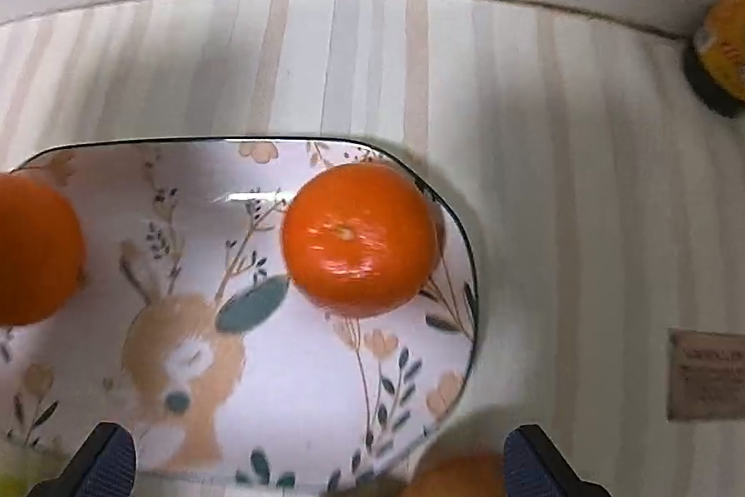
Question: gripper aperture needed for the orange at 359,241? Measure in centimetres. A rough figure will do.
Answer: ~6 centimetres

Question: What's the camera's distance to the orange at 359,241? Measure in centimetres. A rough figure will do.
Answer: ~19 centimetres

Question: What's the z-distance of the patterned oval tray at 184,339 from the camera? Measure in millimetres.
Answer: ~240 millimetres

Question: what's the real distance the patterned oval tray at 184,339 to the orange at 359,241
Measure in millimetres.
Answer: ~102 millimetres

